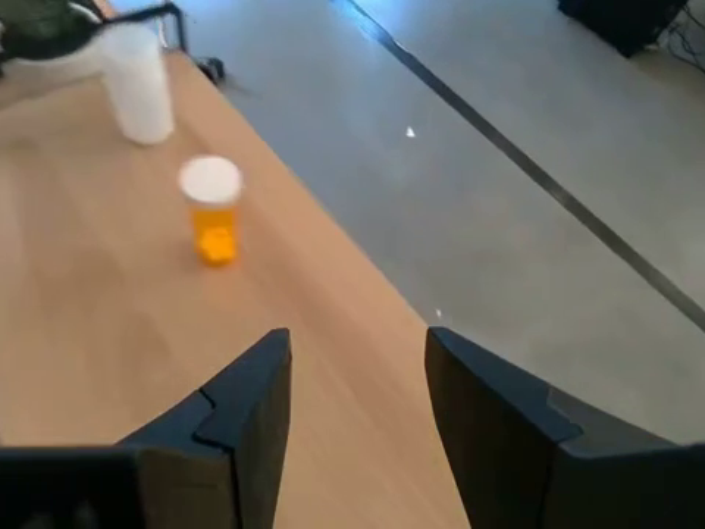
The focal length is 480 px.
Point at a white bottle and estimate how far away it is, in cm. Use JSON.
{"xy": [129, 44], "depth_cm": 25.0}
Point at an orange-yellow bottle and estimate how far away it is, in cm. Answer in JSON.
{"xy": [212, 178], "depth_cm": 21.1}
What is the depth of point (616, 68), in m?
2.147
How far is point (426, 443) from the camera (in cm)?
22.8
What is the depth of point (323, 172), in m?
1.588
